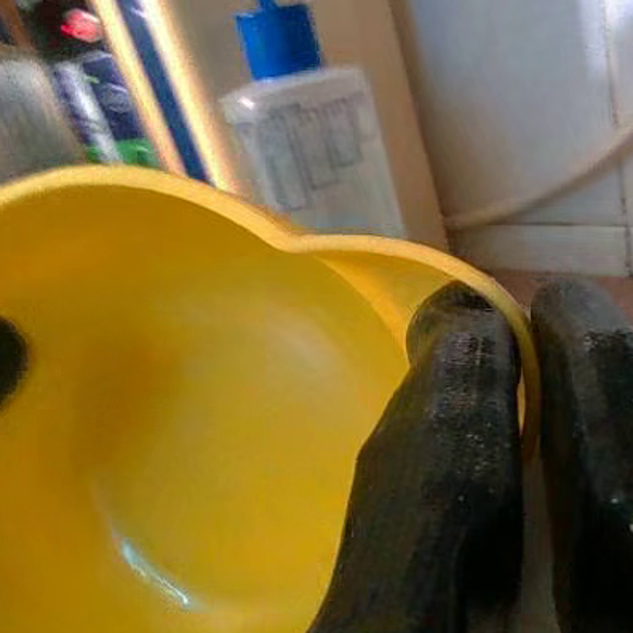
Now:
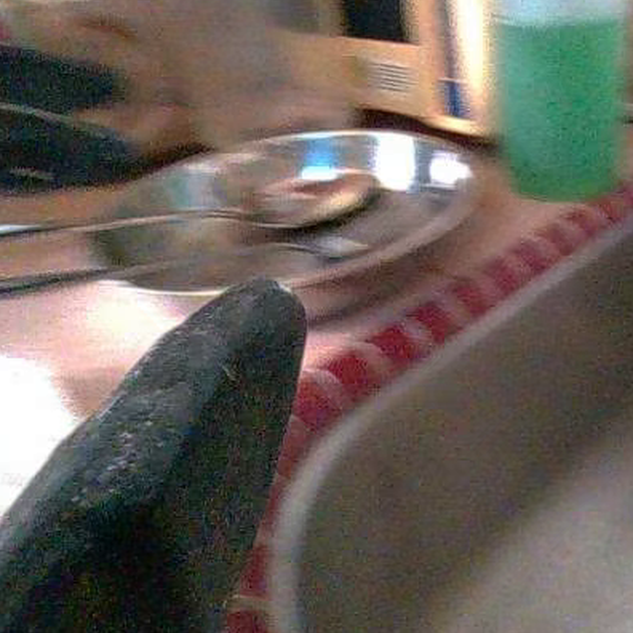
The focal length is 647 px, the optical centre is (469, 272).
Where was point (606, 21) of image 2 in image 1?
hidden
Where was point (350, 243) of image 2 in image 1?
hidden
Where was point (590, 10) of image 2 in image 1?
hidden
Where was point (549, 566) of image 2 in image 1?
out of view
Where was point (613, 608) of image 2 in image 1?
out of view
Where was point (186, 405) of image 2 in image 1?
on the gripper
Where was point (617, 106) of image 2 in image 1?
hidden
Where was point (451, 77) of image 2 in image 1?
hidden
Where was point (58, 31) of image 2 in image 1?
out of view
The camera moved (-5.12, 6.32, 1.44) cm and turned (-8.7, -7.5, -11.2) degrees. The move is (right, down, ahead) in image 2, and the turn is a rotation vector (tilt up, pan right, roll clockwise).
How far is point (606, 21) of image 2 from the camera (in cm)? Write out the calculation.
Match in image 1: hidden, so can't triangulate
Depth ≈ 28.4 cm
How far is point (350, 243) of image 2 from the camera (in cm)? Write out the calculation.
Match in image 1: hidden, so can't triangulate
Depth ≈ 30.3 cm
